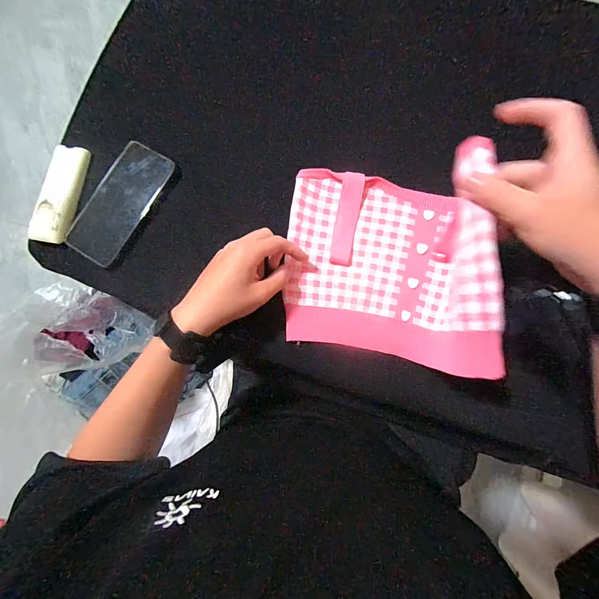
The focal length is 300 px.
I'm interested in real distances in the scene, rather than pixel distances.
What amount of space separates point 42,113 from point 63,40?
14.51 inches

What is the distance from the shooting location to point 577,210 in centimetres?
21.6

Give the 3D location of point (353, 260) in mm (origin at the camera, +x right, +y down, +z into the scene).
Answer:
(67, -49, 374)

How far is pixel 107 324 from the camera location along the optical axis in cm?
56.4

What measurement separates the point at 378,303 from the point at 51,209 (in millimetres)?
435

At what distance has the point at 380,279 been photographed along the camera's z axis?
1.204ft

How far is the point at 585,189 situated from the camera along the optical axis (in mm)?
215

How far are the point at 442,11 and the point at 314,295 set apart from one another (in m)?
0.498

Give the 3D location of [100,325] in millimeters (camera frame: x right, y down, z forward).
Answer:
(-368, 48, 556)

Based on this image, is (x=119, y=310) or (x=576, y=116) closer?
(x=576, y=116)

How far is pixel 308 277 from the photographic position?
0.374 m

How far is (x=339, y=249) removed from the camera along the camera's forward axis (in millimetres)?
376

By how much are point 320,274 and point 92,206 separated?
1.018 feet

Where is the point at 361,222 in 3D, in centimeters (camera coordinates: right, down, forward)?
(7.8, -9.8, 38.1)

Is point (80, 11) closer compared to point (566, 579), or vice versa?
point (566, 579)

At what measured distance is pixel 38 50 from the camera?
1400mm

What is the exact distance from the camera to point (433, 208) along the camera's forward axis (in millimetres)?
377

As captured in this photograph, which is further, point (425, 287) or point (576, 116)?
point (425, 287)

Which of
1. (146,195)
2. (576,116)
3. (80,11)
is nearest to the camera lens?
(576,116)

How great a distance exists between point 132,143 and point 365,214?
319mm

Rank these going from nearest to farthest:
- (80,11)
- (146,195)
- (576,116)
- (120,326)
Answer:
(576,116), (146,195), (120,326), (80,11)

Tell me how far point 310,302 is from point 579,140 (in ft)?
0.886

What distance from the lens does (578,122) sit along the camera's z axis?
0.219m
